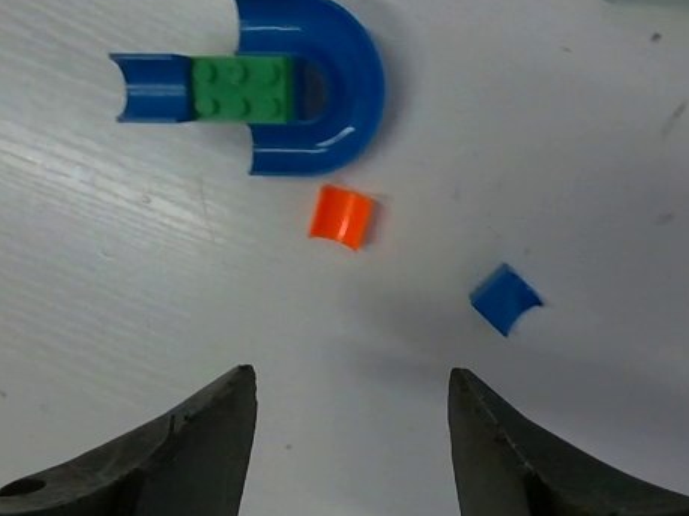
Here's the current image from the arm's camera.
**Left or right: which way must the jaws travel to line up with the green studded brick seen at [243, 87]?**
Left.

**Looking at this photo, what's the depth of the green studded brick seen at [243, 87]?**
About 14.5 centimetres.

